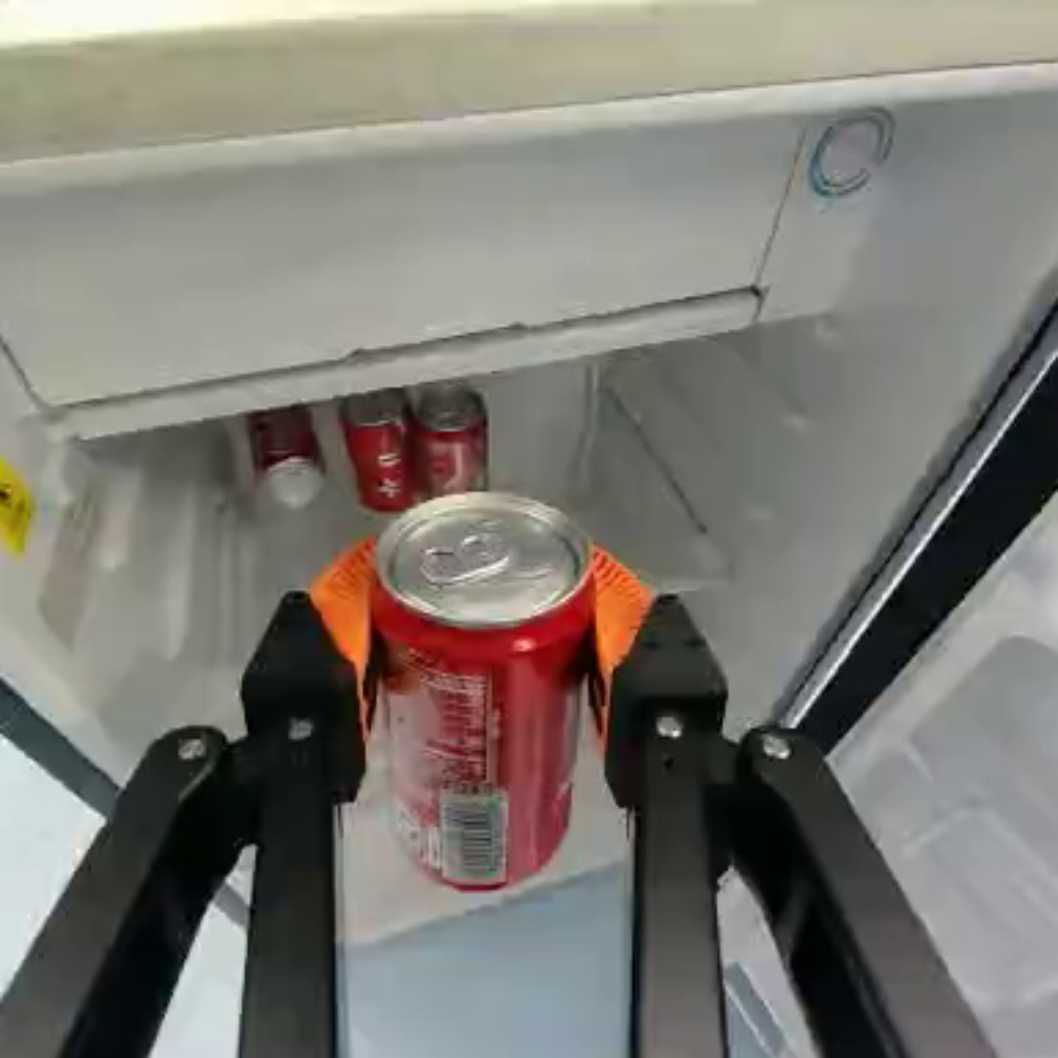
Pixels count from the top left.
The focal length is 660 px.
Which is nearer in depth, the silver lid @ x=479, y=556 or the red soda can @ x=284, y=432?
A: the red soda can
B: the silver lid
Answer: B
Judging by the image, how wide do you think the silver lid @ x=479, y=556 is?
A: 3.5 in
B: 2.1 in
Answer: B
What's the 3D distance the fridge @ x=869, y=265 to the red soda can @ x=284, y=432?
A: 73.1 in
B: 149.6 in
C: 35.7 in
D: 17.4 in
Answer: D
